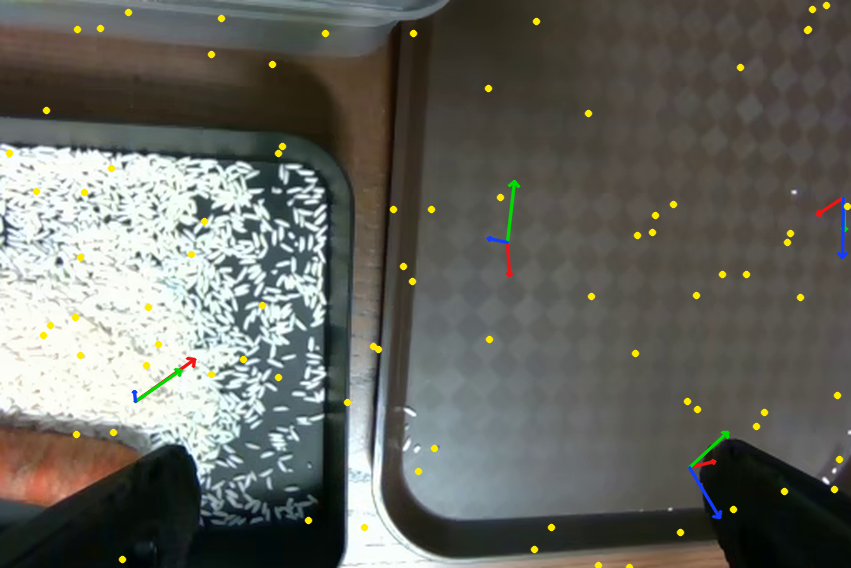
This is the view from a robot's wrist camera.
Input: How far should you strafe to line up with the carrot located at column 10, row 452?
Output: 6.7 in to the left
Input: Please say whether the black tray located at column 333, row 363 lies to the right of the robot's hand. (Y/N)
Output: N
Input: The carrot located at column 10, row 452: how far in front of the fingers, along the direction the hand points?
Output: 3.4 in
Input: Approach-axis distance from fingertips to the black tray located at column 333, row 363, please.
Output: 5.2 in
